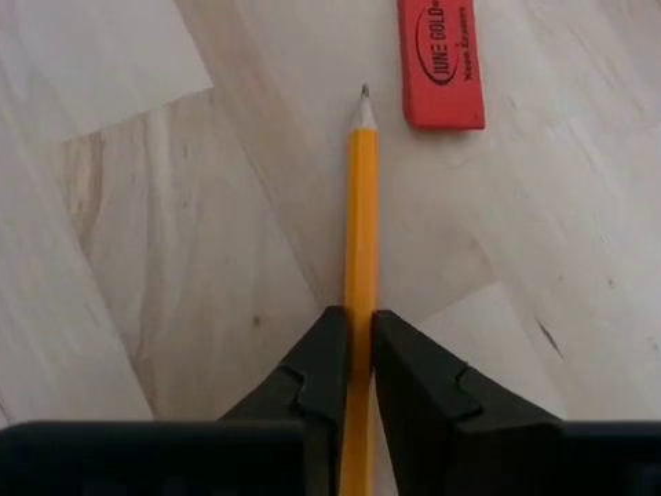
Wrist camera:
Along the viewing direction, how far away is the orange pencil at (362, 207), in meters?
It's 0.106 m away.
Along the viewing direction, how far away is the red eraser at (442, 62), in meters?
It's 0.114 m away.
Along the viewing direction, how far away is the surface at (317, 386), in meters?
It's 0.067 m away.
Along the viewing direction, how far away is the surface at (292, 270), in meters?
It's 0.105 m away.
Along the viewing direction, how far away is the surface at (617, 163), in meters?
It's 0.121 m away.
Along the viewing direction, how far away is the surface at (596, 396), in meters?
It's 0.109 m away.
